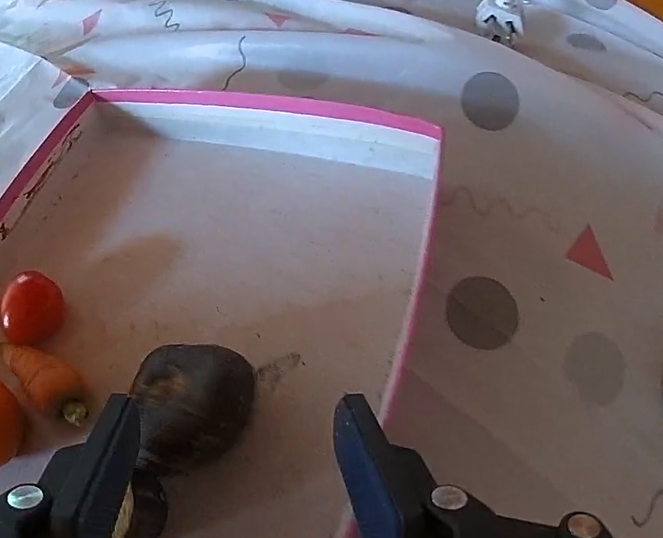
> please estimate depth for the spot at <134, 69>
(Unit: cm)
28.5cm from the camera.
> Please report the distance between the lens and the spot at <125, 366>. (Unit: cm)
It's about 17.1cm away.
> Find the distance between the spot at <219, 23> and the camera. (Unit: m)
Estimated at 0.293m.
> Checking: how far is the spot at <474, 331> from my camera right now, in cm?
Approximately 17.9cm.
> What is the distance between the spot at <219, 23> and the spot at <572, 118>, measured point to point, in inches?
About 9.1in apart.
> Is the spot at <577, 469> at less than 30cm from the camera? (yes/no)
yes
